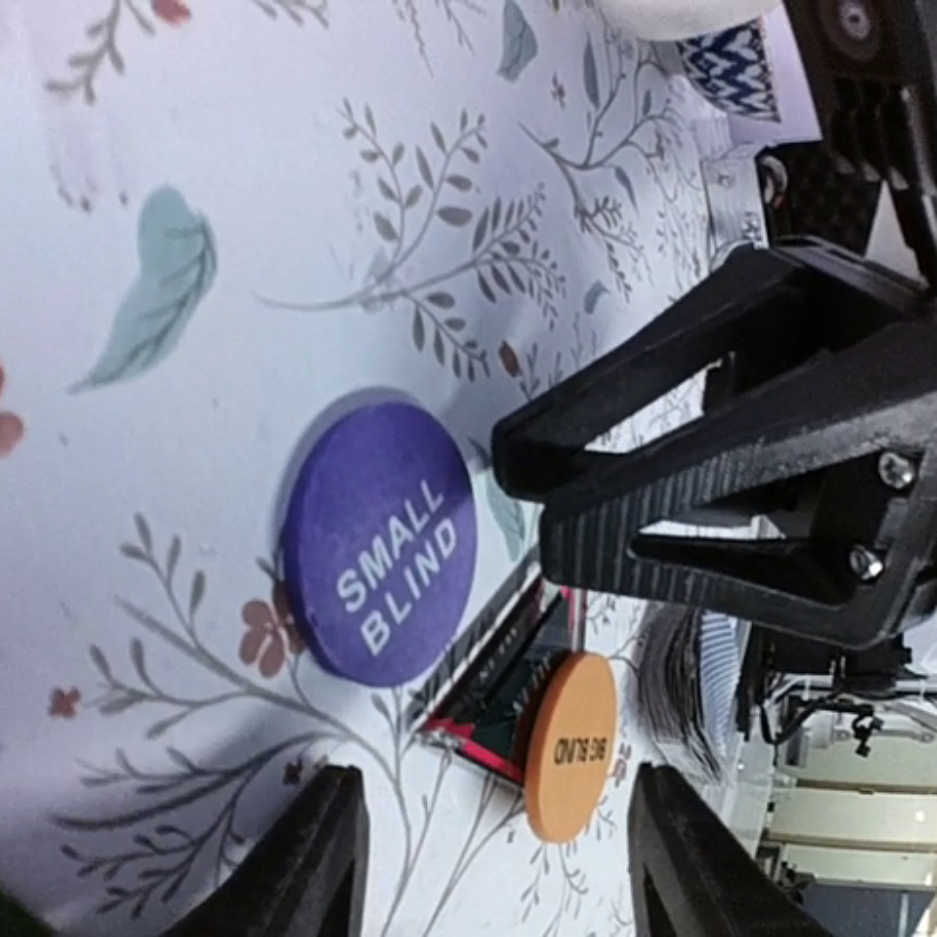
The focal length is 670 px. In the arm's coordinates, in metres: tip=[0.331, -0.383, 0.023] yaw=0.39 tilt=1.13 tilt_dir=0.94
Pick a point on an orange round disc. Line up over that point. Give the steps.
Orange round disc: at (576, 717)
Where the gripper would land: (381, 766)
Error right in the image ~ 0.055 m
Error up in the image ~ -0.004 m
Image right, in the arm's axes = (cos(yaw), sin(yaw)) = (cos(0.39), sin(0.39)) = (0.925, 0.380)
Image up, in the arm's axes = (-sin(yaw), cos(yaw)) = (-0.380, 0.925)
Move = error right * image right + error up * image up = 0.055 * (0.925, 0.380) + (-0.004) * (-0.380, 0.925) = (0.052, 0.017) m
New position = tip + move = (0.331, -0.383) + (0.052, 0.017) = (0.383, -0.366) m
Distance to move = sqrt(0.052**2 + 0.017**2) = 0.055 m
Lined up already (within 0.02 m)? 0.055 >= 0.02, so no
